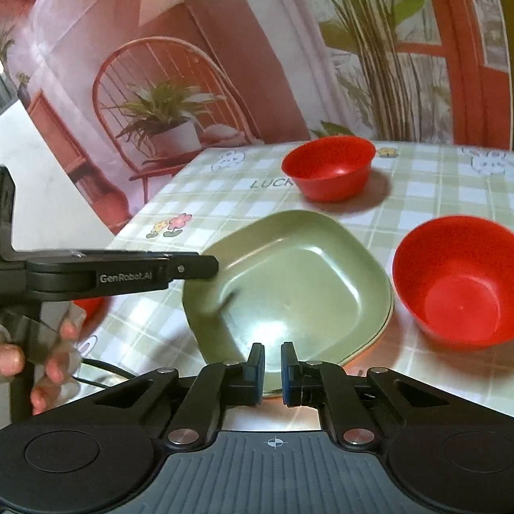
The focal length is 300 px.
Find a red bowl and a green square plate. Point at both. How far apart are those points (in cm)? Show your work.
Red bowl: pixel (468, 280), depth ~ 21.2 cm
Green square plate: pixel (295, 278), depth ~ 24.8 cm
Gap across the image ~ 14.5 cm
Depth gap = 24.8 - 21.2 = 3.6 cm
Total distance = sqrt(gap across the image**2 + depth gap**2) = sqrt(14.5**2 + 3.6**2) = 14.9 cm
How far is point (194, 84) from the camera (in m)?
0.506
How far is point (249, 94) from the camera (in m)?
0.506
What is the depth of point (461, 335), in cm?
18.8
